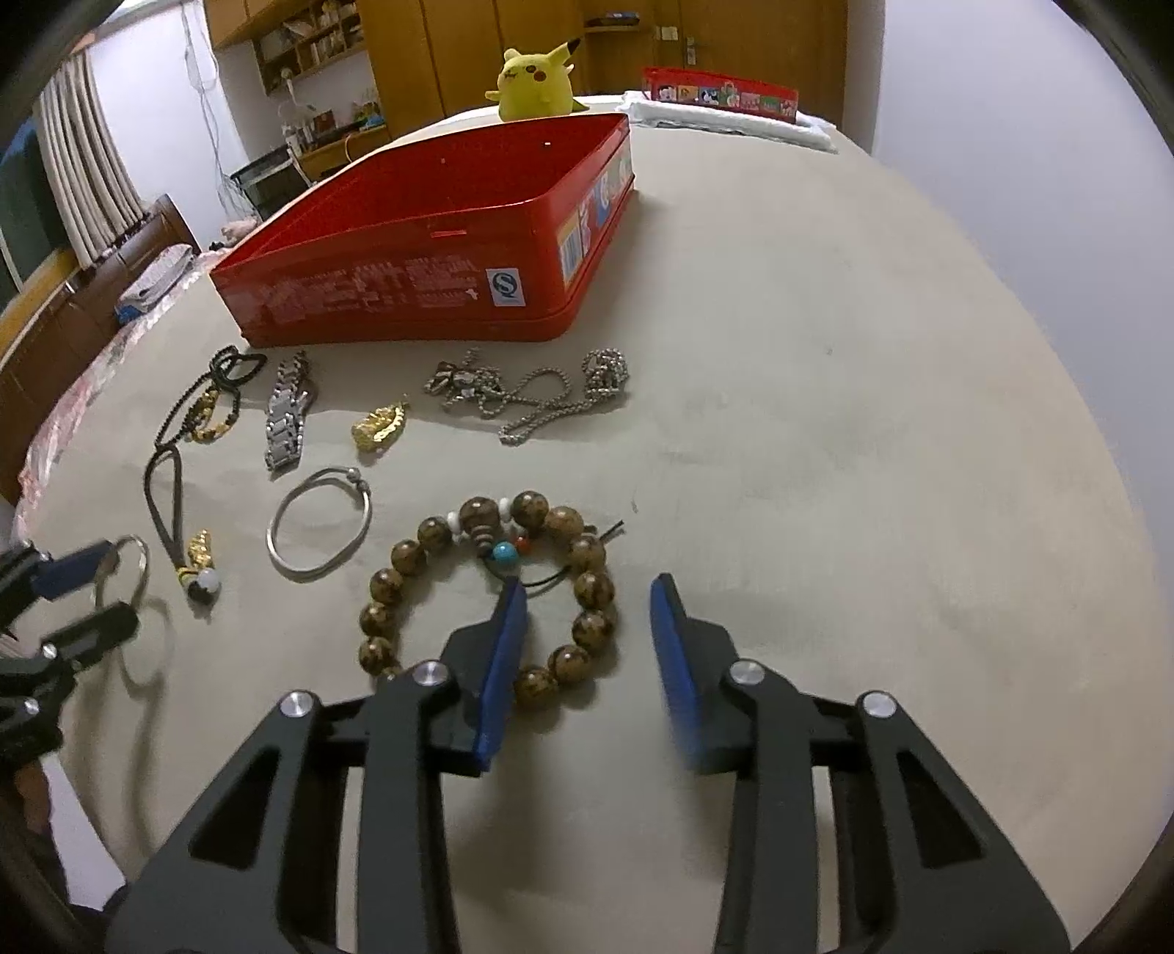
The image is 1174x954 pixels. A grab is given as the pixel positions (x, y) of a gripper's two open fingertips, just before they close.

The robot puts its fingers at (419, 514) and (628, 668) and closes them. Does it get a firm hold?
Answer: Yes

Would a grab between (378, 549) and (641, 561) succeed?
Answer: Yes

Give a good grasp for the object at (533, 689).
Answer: [[360, 688], [591, 514]]

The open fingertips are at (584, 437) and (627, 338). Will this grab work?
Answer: Yes

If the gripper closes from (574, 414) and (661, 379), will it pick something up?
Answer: No

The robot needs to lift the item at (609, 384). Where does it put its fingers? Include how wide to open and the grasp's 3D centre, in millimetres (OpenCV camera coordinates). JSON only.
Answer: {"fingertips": [[539, 389], [670, 374]], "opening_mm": 52, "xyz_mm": [6, -39, 174]}

